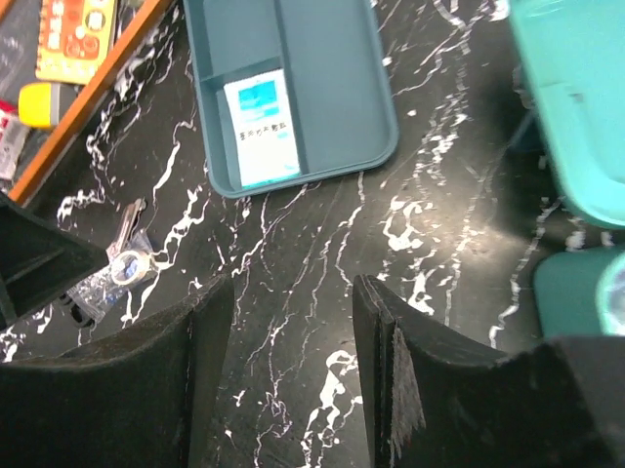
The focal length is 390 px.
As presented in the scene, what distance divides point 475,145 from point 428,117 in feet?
0.14

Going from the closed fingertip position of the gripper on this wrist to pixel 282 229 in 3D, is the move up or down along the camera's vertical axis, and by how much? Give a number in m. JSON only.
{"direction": "up", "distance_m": 0.024}

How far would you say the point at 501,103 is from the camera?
0.28 m

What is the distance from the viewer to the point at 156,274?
364 millimetres

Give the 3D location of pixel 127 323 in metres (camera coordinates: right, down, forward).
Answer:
(-0.181, 0.083, 0.372)

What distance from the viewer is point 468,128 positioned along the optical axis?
0.956 feet

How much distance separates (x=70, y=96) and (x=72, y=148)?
0.05 m

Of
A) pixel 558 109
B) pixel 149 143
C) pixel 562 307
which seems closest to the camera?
pixel 558 109

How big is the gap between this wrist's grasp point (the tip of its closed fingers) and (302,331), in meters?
0.18

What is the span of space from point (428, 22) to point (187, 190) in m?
0.25

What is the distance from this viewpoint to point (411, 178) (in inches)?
11.88

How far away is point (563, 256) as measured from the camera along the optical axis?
24.7cm

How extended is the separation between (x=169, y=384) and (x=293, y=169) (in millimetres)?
262

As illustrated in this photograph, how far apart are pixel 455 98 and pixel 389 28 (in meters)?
0.08

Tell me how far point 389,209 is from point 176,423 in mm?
249

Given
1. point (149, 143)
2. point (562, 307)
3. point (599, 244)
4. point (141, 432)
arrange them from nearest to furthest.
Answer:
point (141, 432)
point (562, 307)
point (599, 244)
point (149, 143)

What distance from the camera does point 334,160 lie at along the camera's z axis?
317 millimetres

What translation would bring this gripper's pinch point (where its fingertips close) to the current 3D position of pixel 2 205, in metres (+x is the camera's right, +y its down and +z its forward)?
(-0.153, -0.034, 0.048)

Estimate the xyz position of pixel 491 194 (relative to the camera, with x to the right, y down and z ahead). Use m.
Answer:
(0.133, -0.032, 0.285)

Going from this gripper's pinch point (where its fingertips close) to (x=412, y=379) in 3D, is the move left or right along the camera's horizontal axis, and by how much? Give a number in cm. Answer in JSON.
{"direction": "right", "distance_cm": 2.6}

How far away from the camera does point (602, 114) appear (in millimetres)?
196

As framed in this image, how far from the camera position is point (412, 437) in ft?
0.23

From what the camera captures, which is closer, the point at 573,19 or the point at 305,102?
the point at 573,19

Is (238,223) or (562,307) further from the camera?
(238,223)

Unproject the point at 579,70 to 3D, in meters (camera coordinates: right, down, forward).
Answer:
(0.143, -0.090, 0.204)

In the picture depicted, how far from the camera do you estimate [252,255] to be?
33.7cm

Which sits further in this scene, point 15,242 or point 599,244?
point 599,244
